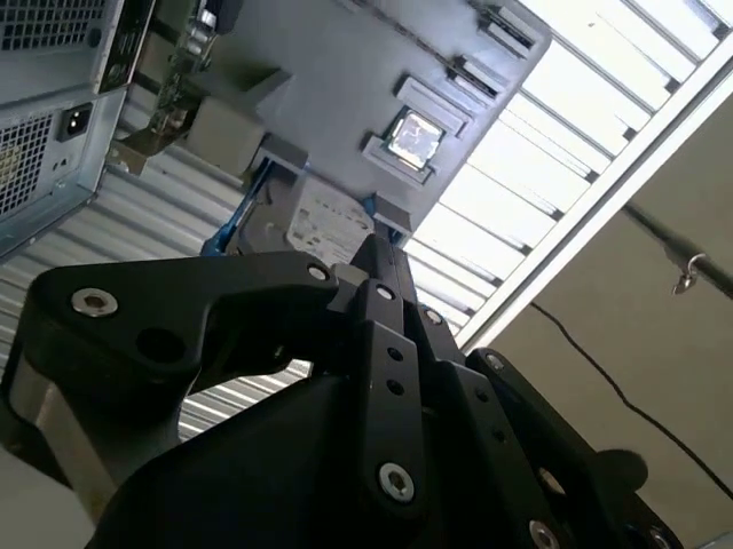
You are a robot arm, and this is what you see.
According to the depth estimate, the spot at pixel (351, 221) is 322 millimetres from the camera.
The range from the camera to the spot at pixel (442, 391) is 94 millimetres.
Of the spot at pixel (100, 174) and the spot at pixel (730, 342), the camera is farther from the spot at pixel (730, 342).
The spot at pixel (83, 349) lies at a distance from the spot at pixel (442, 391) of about 65 millimetres.
